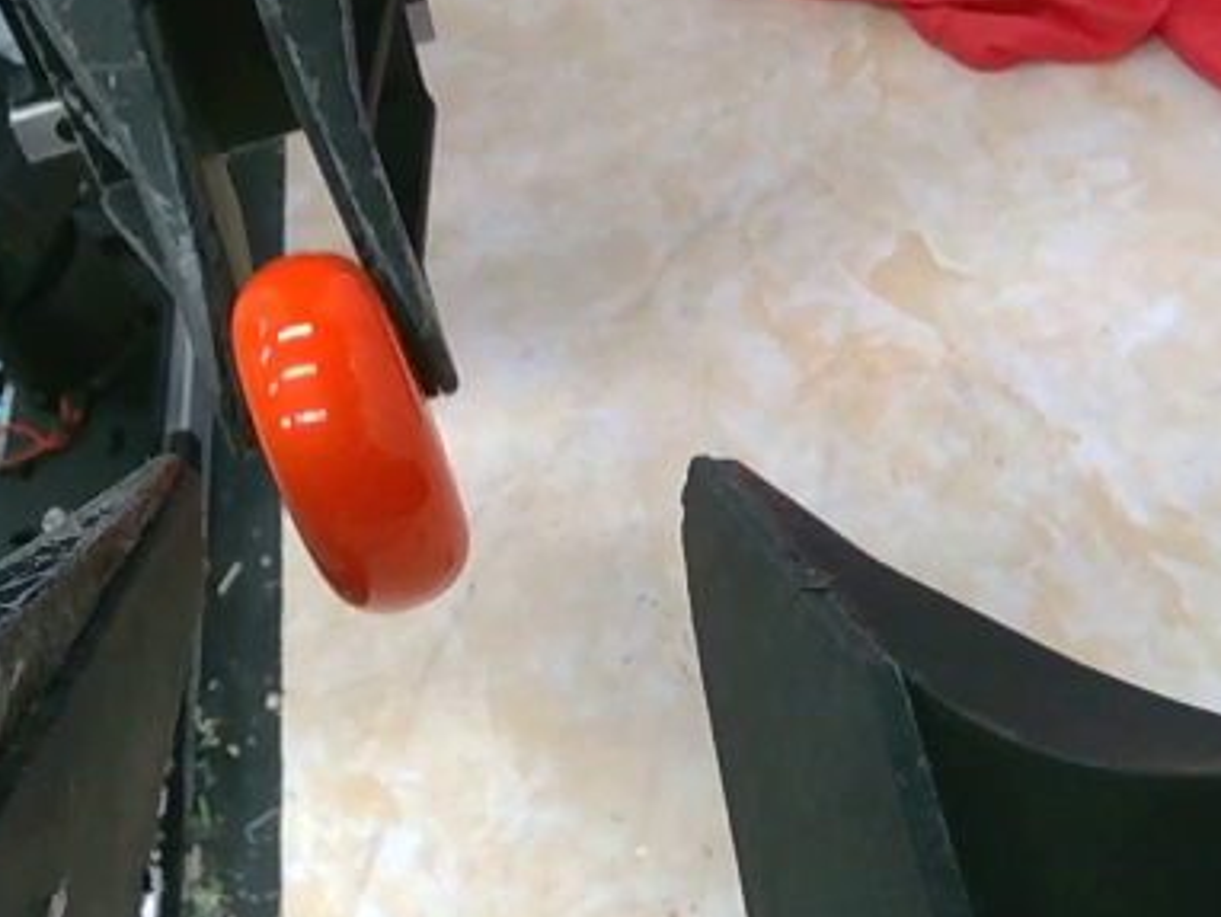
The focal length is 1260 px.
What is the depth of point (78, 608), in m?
0.100
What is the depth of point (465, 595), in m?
0.425
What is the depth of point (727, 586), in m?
0.126
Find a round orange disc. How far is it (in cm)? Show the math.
Position in the image: (343, 420)
Endpoints: (280, 261), (415, 606)
Span in the image = sqrt((415 - 280)**2 + (606 - 261)**2) = 370 px
Actual span ~ 4.7 cm
Depth = focal length * actual span / span in the image = 1260 * 4.7 / 370 = 16.0 cm
